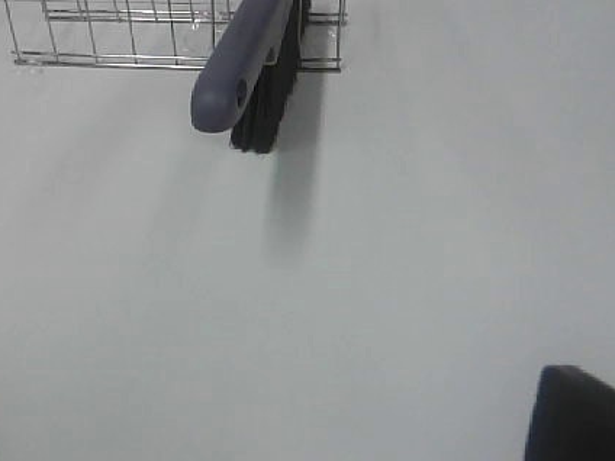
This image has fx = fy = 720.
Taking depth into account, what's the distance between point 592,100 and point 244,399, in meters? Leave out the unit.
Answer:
0.404
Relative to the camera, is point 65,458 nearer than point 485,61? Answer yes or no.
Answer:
yes
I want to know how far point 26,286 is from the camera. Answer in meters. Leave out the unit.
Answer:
0.460
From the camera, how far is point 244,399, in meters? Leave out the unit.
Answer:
0.404
